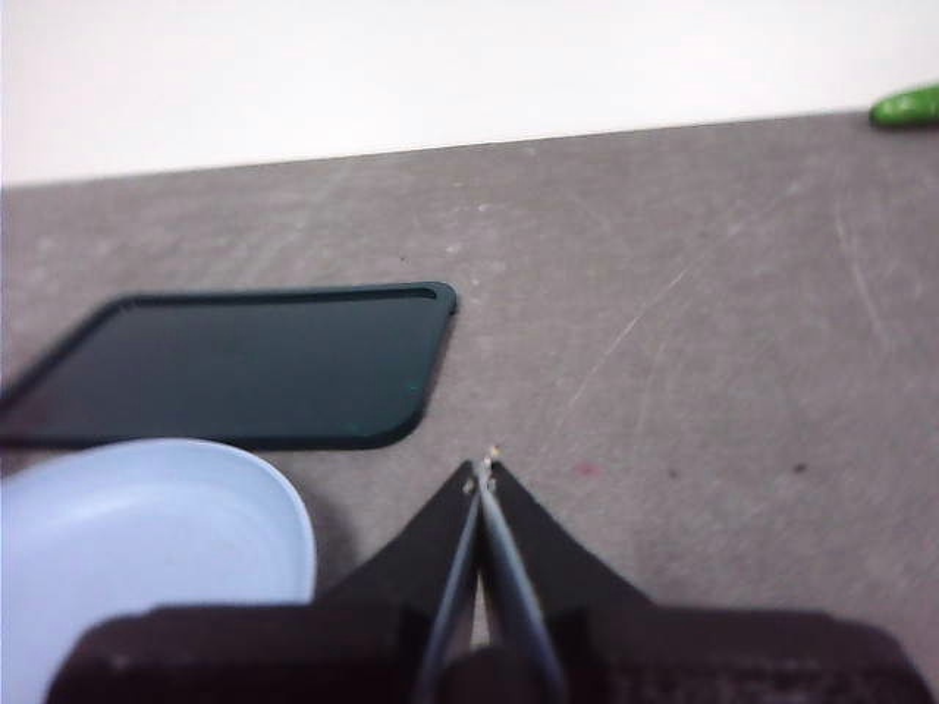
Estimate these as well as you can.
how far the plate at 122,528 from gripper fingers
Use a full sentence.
Right now, the plate at 122,528 is 254 mm from the gripper tips.
